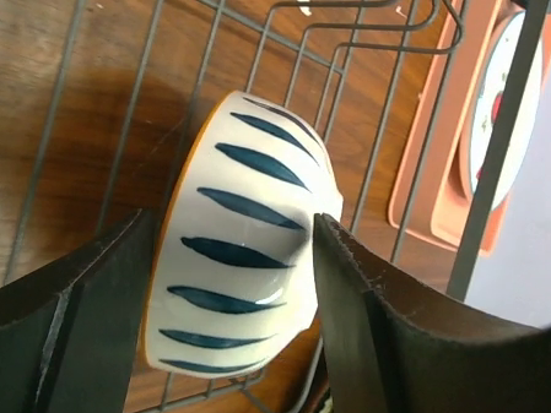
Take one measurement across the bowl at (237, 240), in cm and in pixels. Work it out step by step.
Real span ≈ 9.2 cm
Edges: (211, 378), (281, 108)
Span in pixels = √((281 − 211)² + (378 − 108)²) = 279 px
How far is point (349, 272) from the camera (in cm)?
9.7
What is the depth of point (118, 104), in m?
0.205
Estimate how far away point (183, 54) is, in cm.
22.4
